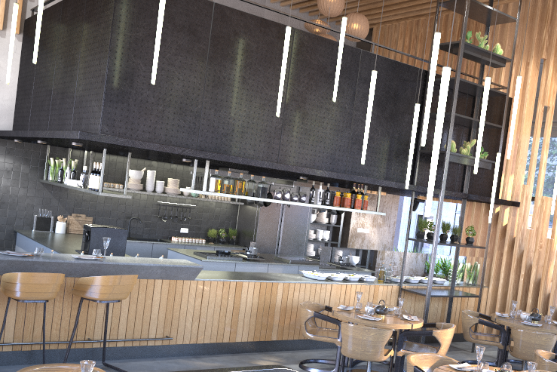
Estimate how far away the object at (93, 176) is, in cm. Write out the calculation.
Edge pixels: (95, 161), (93, 189)
Real size ≈ 37.6 cm
Size in the image = √((95 - 93)² + (189 - 161)²) = 28 px
Focal length ≈ 670 px
Distance = focal length × real size / size in the image = 670 × 37.6 / 28 = 899.7 cm
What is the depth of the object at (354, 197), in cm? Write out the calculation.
Edge pixels: (353, 183), (355, 209)
Real size ≈ 37.6 cm
Size in the image = √((355 - 353)² + (209 - 183)²) = 26 px
Distance = focal length × real size / size in the image = 670 × 37.6 / 26 = 968.9 cm
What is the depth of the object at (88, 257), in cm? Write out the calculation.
Edge pixels: (72, 256), (103, 258)
Real size ≈ 32.6 cm
Size in the image = √((103 - 72)² + (258 - 256)²) = 31 px
Distance = focal length × real size / size in the image = 670 × 32.6 / 31 = 704.6 cm
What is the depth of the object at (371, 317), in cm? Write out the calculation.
Edge pixels: (356, 316), (382, 319)
Real size ≈ 29.5 cm
Size in the image = √((382 - 356)² + (319 - 316)²) = 26 px
Distance = focal length × real size / size in the image = 670 × 29.5 / 26 = 760.2 cm
